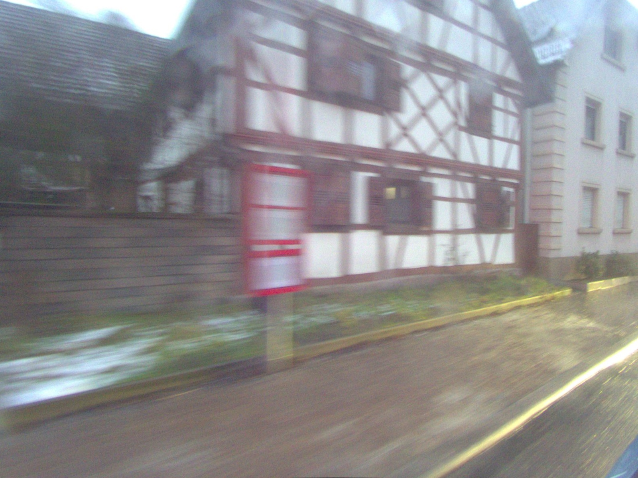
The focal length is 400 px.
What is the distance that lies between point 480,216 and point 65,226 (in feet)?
27.1

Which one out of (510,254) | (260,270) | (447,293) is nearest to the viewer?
(260,270)

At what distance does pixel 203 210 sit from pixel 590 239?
1208cm

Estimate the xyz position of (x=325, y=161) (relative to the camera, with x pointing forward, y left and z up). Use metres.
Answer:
(7.03, -0.13, 1.33)

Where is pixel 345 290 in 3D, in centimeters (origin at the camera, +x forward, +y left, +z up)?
(690, -48, -87)

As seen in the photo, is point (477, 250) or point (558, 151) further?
point (558, 151)

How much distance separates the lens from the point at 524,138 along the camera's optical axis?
37.7ft

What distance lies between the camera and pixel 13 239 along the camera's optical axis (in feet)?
16.2

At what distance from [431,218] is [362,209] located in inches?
70.1

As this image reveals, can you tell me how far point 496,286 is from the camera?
8.15 m

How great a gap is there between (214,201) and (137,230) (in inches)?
42.9

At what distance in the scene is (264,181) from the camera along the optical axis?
3.86 metres

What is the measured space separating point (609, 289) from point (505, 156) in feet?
15.4

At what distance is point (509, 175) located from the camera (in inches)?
396

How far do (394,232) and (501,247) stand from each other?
148 inches

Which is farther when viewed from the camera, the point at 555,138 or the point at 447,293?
the point at 555,138

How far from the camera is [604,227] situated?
40.5 feet

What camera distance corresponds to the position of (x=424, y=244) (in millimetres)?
8351

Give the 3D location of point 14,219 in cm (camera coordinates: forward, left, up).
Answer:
(491, 364, 23)

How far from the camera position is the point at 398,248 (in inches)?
314

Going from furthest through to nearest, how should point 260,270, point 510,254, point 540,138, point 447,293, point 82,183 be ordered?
1. point 540,138
2. point 510,254
3. point 447,293
4. point 82,183
5. point 260,270

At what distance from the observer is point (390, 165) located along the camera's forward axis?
787 centimetres

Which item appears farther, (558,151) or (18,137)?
(558,151)
